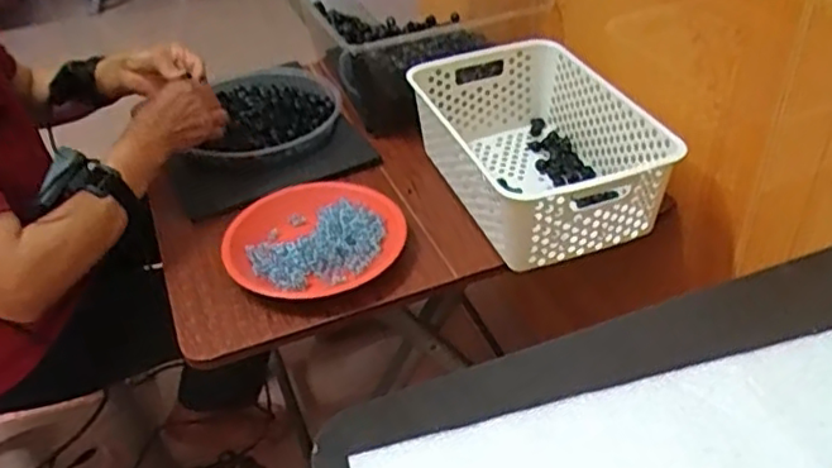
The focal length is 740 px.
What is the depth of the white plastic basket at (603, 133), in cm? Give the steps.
Endpoints: (456, 196), (682, 138)
True span ≈ 27.3 cm
Span in pixels = sqrt((682 - 456)^2 + (196 - 138)^2) = 233 px
Depth = focal length * true span / span in pixels = 740 * 27.3 / 233 = 86.7 cm
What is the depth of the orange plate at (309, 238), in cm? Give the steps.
Endpoints: (221, 257), (407, 226)
True span ≈ 21.2 cm
Span in pixels = sqrt((407 - 221)^2 + (257 - 226)^2) = 189 px
Depth = focal length * true span / span in pixels = 740 * 21.2 / 189 = 83.0 cm
